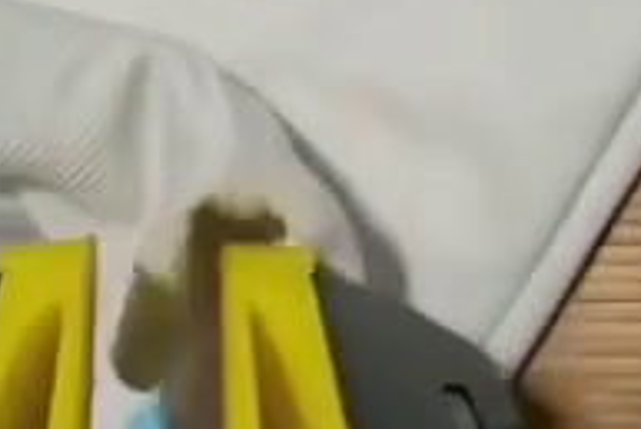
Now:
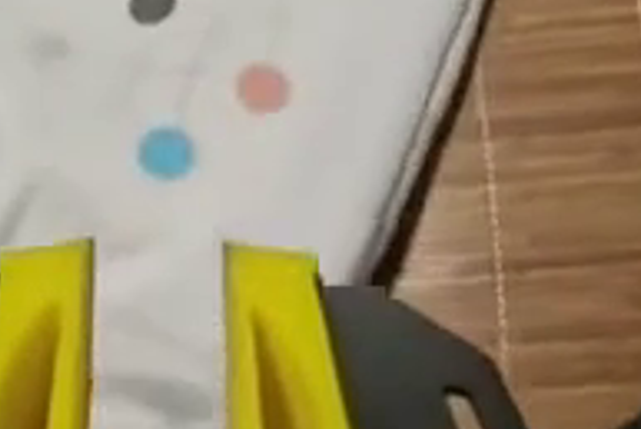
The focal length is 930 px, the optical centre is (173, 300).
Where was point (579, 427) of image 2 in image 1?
out of view
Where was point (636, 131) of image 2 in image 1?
out of view
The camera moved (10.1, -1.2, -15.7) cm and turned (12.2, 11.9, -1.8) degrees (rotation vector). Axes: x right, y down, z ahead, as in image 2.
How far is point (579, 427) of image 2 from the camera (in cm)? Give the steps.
Match in image 1: out of view, so can't triangulate
Depth by eye ≈ 29.9 cm
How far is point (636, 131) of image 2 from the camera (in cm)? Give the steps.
Match in image 1: out of view, so can't triangulate
Depth by eye ≈ 31.0 cm
